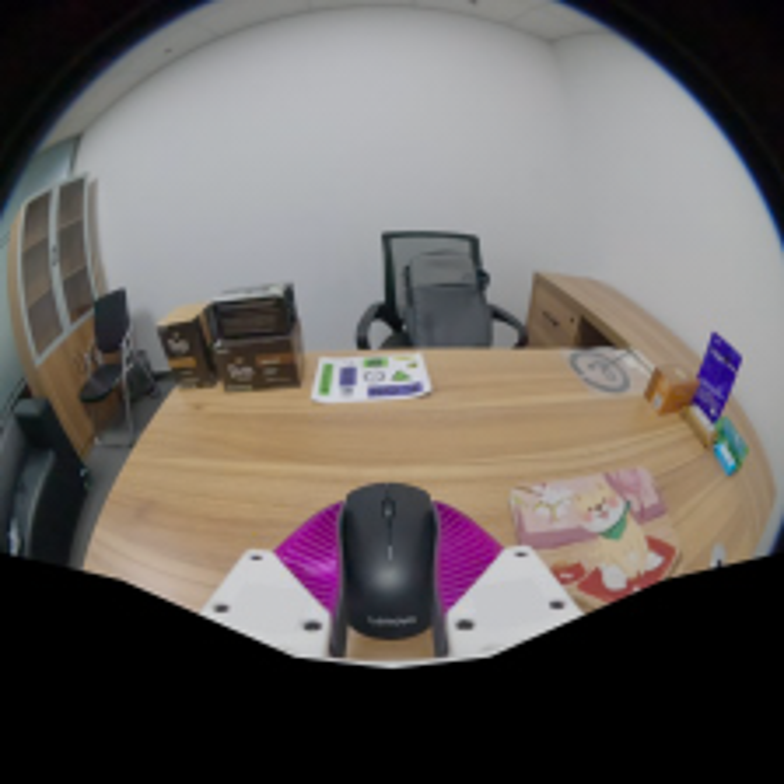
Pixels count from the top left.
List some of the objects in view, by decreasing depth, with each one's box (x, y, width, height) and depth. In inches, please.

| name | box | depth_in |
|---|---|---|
| black office chair | [357, 231, 171, 119] | 46.0 |
| wooden cabinet | [528, 273, 98, 73] | 43.8 |
| gray backpack | [402, 252, 92, 94] | 43.6 |
| white sticker sheet | [312, 354, 118, 48] | 21.5 |
| brown cardboard box | [214, 322, 90, 70] | 19.0 |
| brown cardboard box | [158, 304, 59, 84] | 17.7 |
| cartoon dog mouse pad | [511, 469, 168, 140] | 10.5 |

